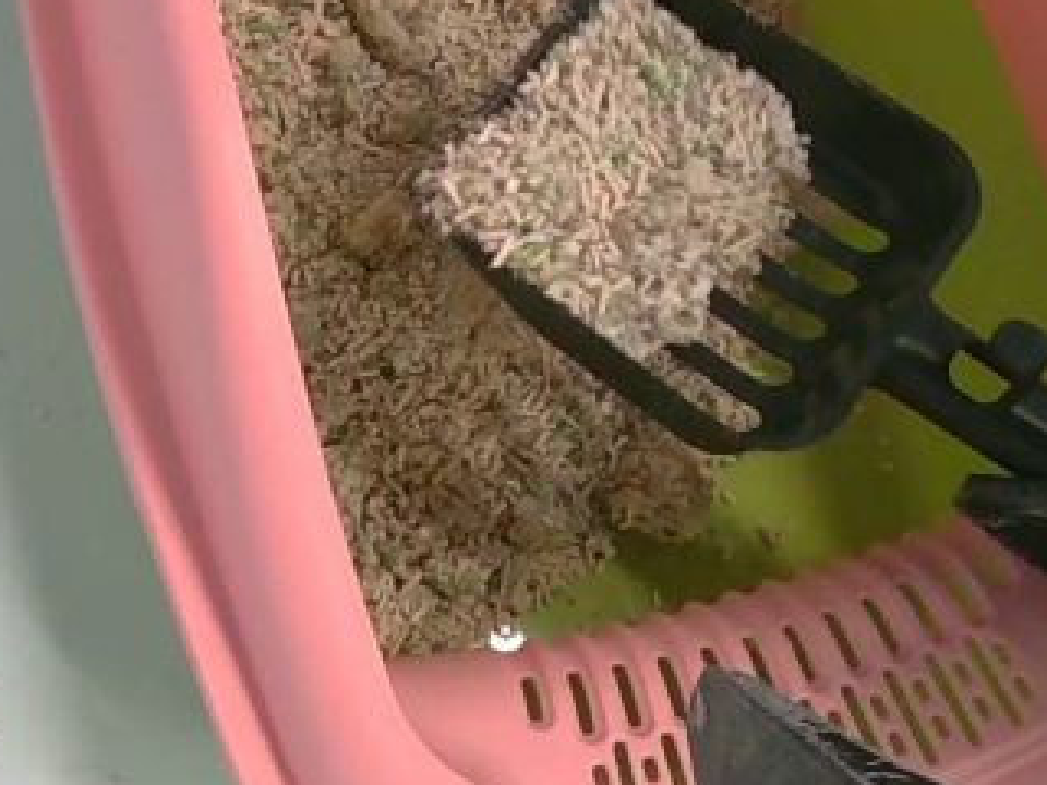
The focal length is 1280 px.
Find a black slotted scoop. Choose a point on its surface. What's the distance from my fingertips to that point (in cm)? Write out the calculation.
Where the fingertips would meet: pixel (338, 694), depth ≈ 14.9 cm
Black slotted scoop: pixel (842, 318), depth ≈ 30.8 cm
Ahead = object depth − fingertip depth = 30.8 − 14.9 = 15.9 cm
Right of the fingertips ≈ 12.0 cm
Down from the fingertips ≈ -7.2 cm
Distance = √(ahead² + right² + down²) = √(15.9² + 12.0² + (-7.2)²) = 21.2 cm
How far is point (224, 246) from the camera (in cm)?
26.8
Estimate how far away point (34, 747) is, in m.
0.370
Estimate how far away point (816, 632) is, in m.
0.326
